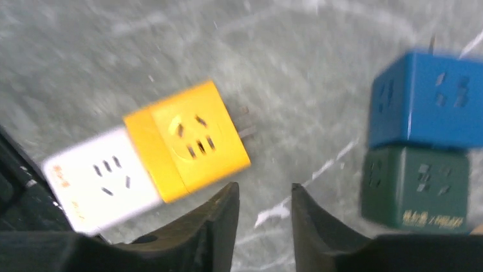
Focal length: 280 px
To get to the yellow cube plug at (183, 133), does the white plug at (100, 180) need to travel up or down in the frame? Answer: Up.
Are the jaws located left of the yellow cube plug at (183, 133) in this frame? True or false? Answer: False.
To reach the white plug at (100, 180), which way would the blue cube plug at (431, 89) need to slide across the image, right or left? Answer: Left.
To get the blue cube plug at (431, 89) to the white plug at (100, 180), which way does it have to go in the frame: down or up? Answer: Down.
